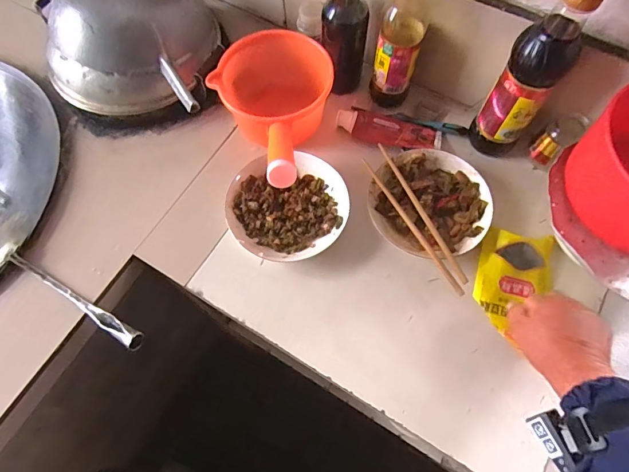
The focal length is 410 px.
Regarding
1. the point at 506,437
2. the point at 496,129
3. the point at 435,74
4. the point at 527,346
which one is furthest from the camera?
the point at 435,74

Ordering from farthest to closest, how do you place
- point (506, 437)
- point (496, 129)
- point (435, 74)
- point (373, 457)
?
1. point (373, 457)
2. point (435, 74)
3. point (496, 129)
4. point (506, 437)

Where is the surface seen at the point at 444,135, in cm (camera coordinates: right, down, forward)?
(20.8, -16.1, 65.6)

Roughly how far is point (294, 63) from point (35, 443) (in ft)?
2.444

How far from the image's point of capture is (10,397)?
20.45 inches

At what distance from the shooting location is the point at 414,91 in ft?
2.277

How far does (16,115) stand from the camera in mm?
726

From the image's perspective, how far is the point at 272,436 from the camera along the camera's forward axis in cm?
128.6

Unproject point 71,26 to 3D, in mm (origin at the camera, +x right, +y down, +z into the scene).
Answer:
(-356, -308, 603)

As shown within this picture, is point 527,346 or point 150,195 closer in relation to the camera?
point 527,346

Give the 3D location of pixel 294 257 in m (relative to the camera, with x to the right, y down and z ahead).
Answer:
(-0.027, 0.029, 0.561)

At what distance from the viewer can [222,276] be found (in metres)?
0.578

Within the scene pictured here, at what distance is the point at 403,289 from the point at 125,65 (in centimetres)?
52.2

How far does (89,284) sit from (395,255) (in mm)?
430

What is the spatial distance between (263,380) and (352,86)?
0.996 m

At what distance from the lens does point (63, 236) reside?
0.602 meters

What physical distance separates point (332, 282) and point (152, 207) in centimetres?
29.6

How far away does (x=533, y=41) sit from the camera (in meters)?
0.483

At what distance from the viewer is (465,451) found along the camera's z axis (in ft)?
1.639

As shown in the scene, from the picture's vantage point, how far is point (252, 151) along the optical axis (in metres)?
0.694

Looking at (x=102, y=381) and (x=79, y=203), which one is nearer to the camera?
(x=79, y=203)

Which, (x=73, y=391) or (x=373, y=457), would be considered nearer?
(x=73, y=391)

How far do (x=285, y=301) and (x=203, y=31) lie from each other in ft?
1.542
